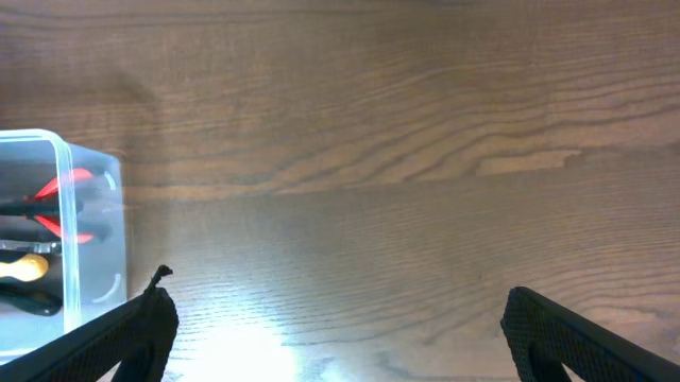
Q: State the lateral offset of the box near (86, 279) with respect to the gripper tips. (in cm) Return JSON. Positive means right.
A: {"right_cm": -22.1}
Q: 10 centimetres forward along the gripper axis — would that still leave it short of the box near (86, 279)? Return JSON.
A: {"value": true}
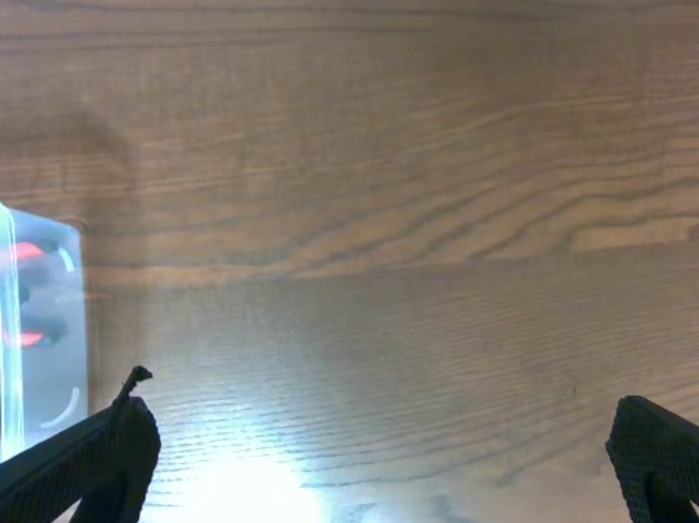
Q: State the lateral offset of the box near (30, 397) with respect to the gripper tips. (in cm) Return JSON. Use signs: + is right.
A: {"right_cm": -21.7}
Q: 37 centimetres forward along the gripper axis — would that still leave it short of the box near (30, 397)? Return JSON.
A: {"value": false}
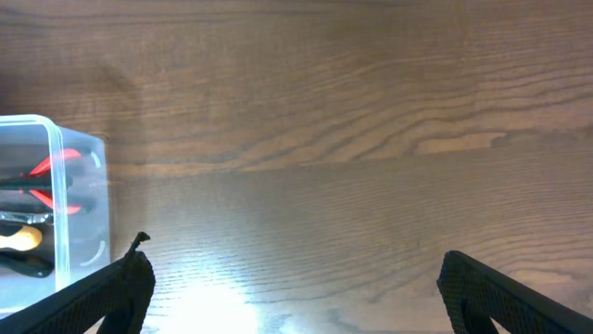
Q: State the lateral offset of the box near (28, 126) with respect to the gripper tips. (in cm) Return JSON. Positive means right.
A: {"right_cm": -25.0}
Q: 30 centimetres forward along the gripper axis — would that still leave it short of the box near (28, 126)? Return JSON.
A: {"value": false}
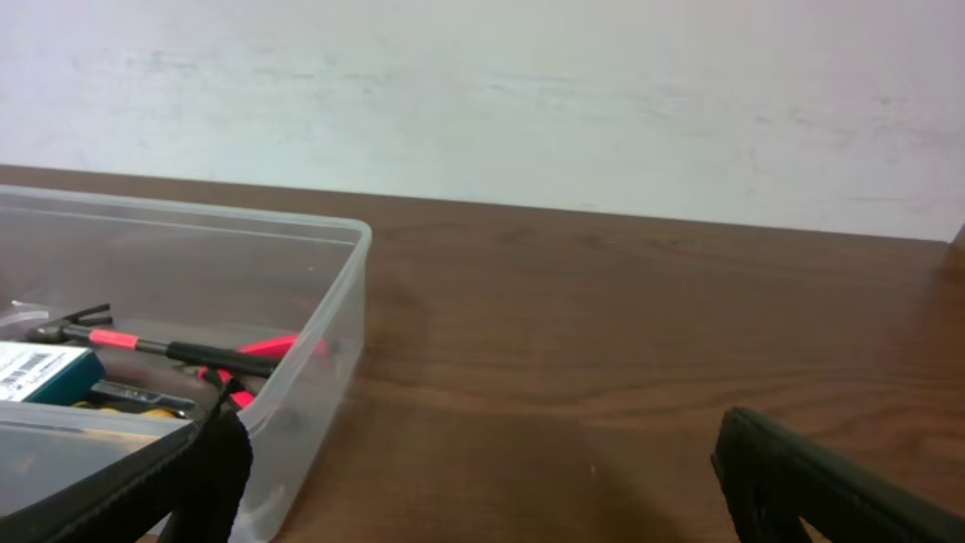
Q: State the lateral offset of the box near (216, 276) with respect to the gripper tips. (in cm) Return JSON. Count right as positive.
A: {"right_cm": -19.3}
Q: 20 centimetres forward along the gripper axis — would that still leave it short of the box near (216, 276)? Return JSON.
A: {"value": true}
